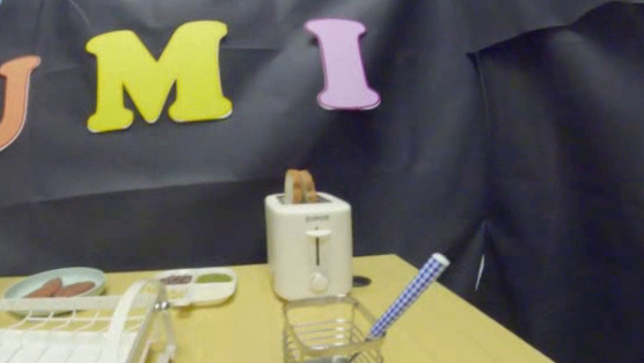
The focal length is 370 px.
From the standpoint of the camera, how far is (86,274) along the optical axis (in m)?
0.638

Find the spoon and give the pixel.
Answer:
[411, 293]

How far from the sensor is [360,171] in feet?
3.077

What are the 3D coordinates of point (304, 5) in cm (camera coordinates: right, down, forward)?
(-2.4, -56.4, 91.9)

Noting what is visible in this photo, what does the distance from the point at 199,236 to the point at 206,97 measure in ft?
1.256

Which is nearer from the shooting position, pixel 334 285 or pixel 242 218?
pixel 334 285

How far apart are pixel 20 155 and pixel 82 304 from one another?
651mm

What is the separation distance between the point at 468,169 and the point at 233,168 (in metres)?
0.625

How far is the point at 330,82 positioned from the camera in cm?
92.0

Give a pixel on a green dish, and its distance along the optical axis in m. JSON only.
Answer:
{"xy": [58, 284], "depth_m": 0.574}

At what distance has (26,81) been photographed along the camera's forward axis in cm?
72.2

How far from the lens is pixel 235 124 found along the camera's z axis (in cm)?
86.7

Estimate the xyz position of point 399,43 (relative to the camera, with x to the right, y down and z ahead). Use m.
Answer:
(0.226, -0.453, 0.972)

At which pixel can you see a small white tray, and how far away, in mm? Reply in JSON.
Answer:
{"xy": [199, 284], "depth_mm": 603}

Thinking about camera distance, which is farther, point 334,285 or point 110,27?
point 110,27

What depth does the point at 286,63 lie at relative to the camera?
2.957 feet

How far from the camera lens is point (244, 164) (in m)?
0.868

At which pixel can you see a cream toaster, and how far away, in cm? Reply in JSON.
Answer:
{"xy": [308, 245], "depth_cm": 53.2}

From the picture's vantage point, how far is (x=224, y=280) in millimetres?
628

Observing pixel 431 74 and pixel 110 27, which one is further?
pixel 431 74

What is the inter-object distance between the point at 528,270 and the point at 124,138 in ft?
3.424
